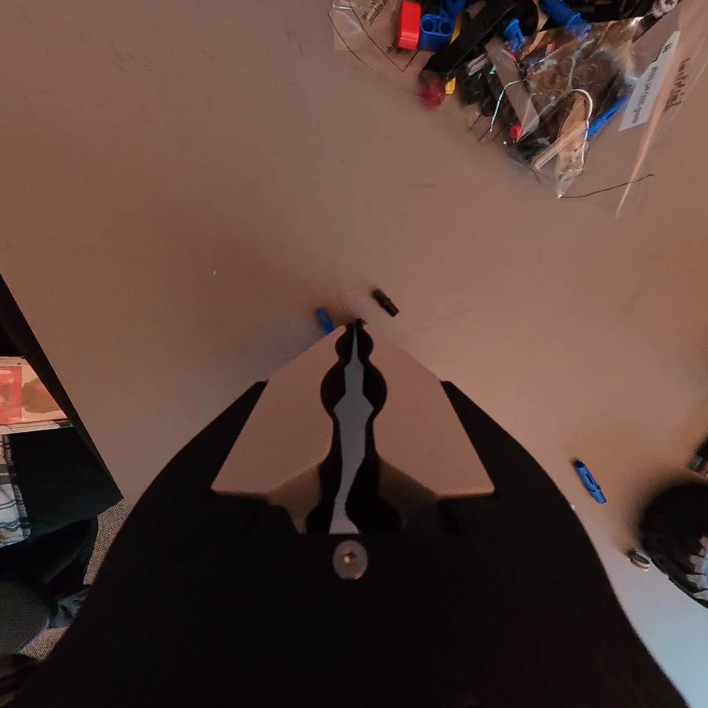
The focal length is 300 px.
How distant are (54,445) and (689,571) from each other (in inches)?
19.17

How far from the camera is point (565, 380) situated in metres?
0.15

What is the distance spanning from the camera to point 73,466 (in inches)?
12.48

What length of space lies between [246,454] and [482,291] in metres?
0.13

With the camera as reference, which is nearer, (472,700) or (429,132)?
(472,700)

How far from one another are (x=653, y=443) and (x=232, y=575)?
208mm

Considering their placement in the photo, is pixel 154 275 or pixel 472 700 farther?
pixel 154 275

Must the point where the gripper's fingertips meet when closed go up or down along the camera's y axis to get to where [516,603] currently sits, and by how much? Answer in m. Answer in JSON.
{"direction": "down", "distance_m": 0.052}

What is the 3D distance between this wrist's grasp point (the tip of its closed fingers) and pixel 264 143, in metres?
0.10

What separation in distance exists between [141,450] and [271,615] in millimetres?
167

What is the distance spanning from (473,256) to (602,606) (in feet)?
0.45

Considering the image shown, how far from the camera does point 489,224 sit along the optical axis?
0.479 feet

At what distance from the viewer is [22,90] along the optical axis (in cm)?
14.6

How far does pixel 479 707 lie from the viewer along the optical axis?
1.43 inches

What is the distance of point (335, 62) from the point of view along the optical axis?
139 mm

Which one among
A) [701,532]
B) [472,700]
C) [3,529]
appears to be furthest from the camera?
[3,529]

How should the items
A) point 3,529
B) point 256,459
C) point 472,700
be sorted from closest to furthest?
1. point 472,700
2. point 256,459
3. point 3,529

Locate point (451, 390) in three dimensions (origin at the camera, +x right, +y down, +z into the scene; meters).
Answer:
(0.030, 0.011, 0.092)

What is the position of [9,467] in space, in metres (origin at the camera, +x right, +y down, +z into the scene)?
(-0.339, 0.111, 0.292)

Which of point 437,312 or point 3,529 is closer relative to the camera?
point 437,312

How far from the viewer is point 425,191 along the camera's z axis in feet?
0.48

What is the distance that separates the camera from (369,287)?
153 mm

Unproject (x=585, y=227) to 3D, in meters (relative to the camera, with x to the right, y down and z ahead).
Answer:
(0.112, -0.061, 0.144)

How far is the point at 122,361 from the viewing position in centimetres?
16.2

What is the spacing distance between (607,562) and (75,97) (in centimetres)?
36.9

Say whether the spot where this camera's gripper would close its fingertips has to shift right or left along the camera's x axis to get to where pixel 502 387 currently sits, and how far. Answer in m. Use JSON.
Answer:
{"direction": "right", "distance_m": 0.078}

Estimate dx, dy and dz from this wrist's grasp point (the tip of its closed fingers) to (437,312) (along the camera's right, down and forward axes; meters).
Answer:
(0.042, -0.007, 0.000)
